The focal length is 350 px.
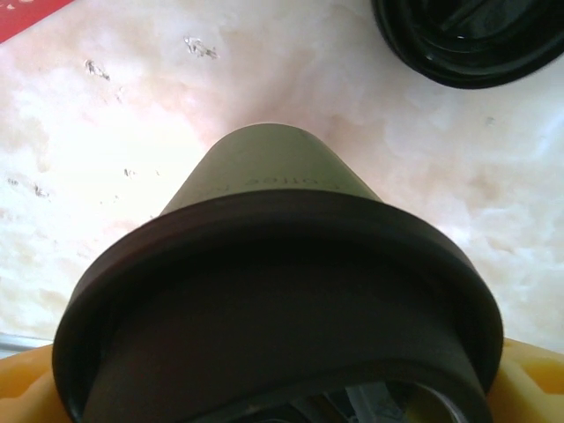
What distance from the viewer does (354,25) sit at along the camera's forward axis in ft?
0.519

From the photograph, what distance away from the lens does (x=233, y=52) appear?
0.164m

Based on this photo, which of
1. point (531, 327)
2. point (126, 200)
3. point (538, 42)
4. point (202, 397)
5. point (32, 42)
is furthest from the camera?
point (531, 327)

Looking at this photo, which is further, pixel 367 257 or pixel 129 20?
pixel 129 20

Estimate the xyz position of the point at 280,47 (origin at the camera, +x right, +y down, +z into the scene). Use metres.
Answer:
(-0.001, -0.079, 0.162)

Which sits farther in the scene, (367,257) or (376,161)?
(376,161)

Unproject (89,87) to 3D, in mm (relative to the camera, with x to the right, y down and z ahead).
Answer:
(-96, -64, 171)

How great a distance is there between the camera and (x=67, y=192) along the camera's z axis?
0.646 feet

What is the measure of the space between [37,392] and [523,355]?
9.6cm

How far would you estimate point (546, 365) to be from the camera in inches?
2.72

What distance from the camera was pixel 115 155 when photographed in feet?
0.613

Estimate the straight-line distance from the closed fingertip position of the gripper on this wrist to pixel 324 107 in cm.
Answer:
12.3

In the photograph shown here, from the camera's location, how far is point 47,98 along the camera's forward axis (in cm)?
17.3

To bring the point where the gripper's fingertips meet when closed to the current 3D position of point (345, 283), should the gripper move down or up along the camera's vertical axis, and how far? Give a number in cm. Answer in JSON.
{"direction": "up", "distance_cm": 2.4}

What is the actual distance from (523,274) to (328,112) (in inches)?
6.62

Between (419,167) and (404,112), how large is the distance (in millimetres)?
33

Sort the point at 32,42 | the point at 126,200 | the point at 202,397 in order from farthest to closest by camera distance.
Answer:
the point at 126,200 > the point at 32,42 > the point at 202,397

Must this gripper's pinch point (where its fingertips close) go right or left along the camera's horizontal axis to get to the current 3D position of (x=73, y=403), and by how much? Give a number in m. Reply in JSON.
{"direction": "left", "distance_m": 0.036}

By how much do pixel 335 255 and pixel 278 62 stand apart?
0.133 meters

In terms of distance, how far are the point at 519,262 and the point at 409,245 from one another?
0.678ft

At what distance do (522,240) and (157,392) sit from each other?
232mm

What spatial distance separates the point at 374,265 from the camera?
2.42 inches

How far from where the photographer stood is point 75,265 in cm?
22.0

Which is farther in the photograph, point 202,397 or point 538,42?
point 538,42

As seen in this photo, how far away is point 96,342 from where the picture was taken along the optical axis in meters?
0.068

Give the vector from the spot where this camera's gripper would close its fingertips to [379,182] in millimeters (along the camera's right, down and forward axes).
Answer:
(54, -53, 101)

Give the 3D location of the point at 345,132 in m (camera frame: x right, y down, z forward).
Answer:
(0.033, -0.043, 0.181)
